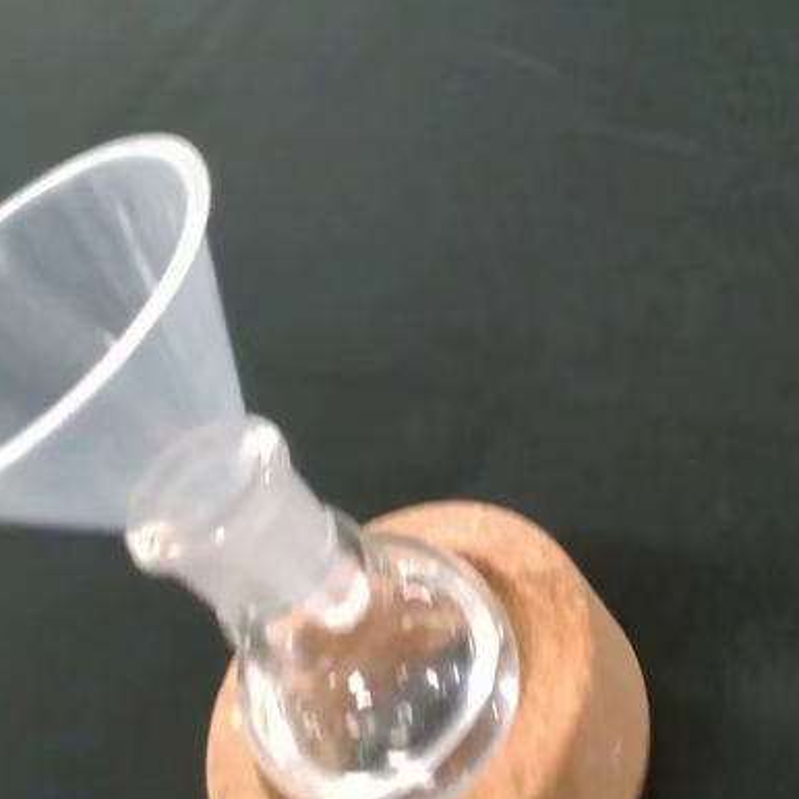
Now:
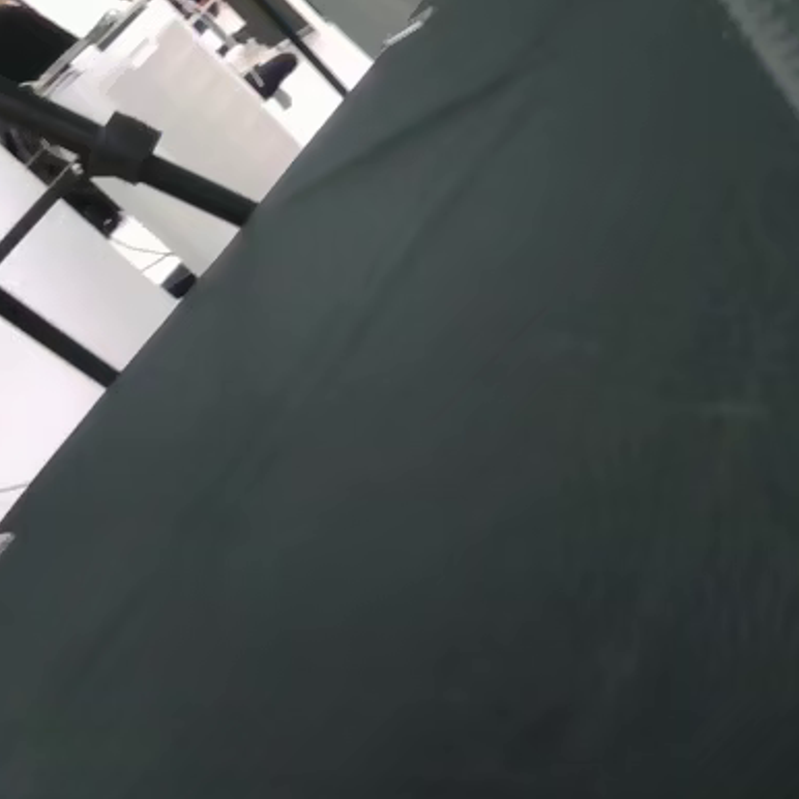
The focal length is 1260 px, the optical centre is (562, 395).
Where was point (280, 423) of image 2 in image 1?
[194, 76]
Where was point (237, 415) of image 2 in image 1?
[137, 58]
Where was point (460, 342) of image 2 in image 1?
[398, 38]
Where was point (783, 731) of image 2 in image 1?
[709, 381]
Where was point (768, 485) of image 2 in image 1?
[704, 210]
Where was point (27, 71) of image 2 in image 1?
out of view
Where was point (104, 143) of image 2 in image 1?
out of view
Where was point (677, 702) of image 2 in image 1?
[623, 355]
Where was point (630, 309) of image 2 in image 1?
[577, 44]
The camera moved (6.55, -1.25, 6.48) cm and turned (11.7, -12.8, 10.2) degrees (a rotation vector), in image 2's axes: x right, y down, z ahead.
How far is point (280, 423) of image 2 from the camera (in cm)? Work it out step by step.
Match in image 1: (194, 76)
Lens distortion: small
With the camera's turn undone = (194, 76) rotated by (-11.7, 12.8, -10.2) degrees = (465, 388)
Parallax in x = 465 - 280 = 185 px
Pixels from centre = 465 - 562 = -97 px
Depth = (focal length * move right - pixels from centre * move ahead) / parallax = (1260 * 6.55 - (-97) * 6.48) / 185 = (8253 - (-628.56)) / 185 = 8881.56 / 185 = 48.0 cm
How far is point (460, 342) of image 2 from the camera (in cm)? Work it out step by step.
Match in image 1: (398, 38)
Lens distortion: small
With the camera's turn undone = (398, 38) rotated by (-11.7, 12.8, -10.2) degrees = (645, 314)
Parallax in x = 645 - 460 = 185 px
Pixels from centre = 645 - 562 = 83 px
Depth = (focal length * move right - pixels from centre * move ahead) / parallax = (1260 * 6.55 - 83 * 6.48) / 185 = (8253 - 537.84) / 185 = 7715.16 / 185 = 41.7 cm
